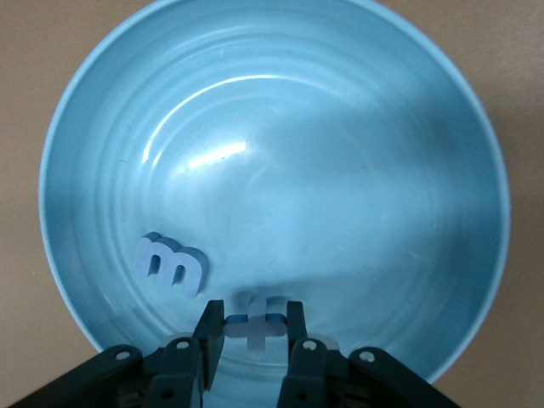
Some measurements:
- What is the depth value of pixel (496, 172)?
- 12.0 centimeters
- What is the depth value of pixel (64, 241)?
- 15.7 centimeters
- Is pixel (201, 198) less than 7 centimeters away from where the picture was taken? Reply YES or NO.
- NO
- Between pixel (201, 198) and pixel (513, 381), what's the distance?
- 18.1 centimeters
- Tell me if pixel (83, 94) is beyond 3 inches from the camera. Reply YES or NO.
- YES
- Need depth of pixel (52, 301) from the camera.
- 19.3 centimeters
